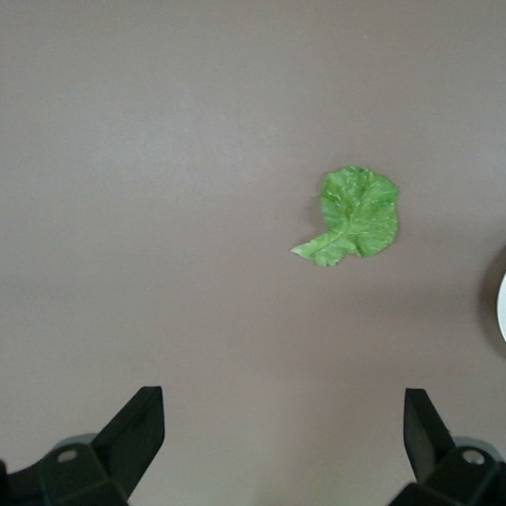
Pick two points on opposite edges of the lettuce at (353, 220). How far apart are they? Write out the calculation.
Actual size ≈ 14.2 cm
Edges: (334, 265), (375, 173)
Size in the image = √((375 − 334)² + (265 − 173)²) = 101 px
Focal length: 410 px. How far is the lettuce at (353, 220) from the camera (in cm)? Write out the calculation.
Distance from the camera = focal length × actual size ÷ size in the image = 410 × 14.2 ÷ 101 = 57.6 cm
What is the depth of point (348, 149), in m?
0.574
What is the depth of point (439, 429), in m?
0.119
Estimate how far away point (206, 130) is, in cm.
57.4
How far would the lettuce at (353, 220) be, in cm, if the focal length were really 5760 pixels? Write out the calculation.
Distance from the camera = focal length × actual size ÷ size in the image = 5760 × 14.2 ÷ 101 = 809.8 cm
